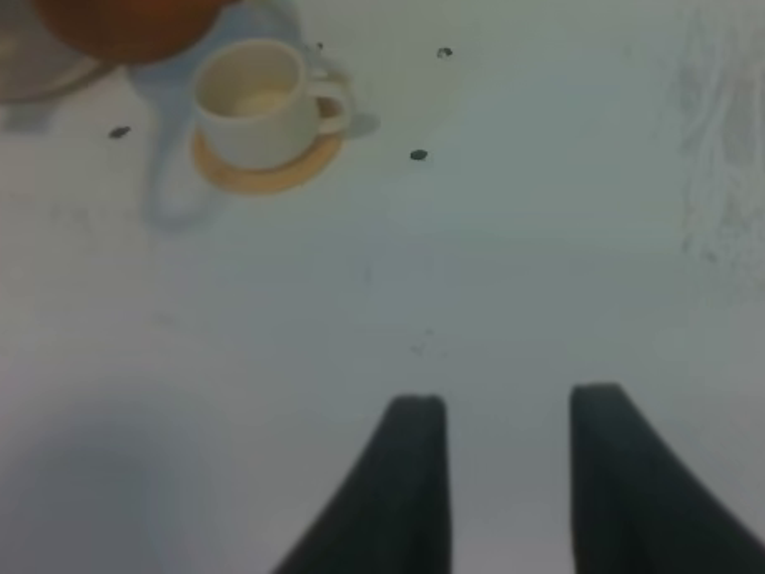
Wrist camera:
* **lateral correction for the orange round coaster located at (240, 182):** left
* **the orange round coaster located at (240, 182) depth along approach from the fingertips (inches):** 13
